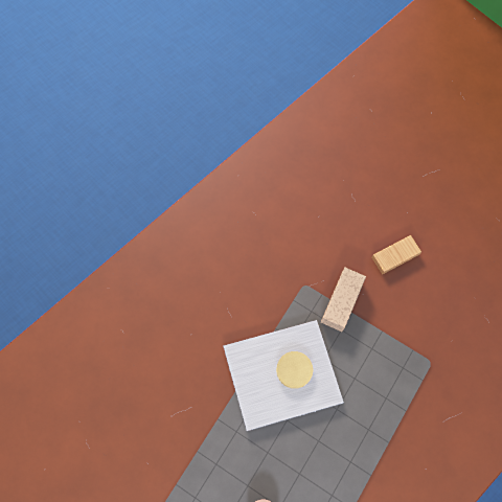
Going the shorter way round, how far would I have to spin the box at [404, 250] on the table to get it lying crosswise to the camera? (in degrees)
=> 29°
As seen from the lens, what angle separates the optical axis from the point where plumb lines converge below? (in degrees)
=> 20°
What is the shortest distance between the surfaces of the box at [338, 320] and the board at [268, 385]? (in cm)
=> 0.6 cm
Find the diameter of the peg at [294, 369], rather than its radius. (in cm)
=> 4.9 cm
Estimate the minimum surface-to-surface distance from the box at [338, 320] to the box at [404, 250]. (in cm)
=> 3.2 cm
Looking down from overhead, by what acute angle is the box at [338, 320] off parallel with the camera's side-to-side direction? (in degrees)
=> 66°
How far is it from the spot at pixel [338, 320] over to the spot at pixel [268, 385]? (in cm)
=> 13.1 cm
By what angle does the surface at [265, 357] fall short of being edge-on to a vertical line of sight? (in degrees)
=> 90°
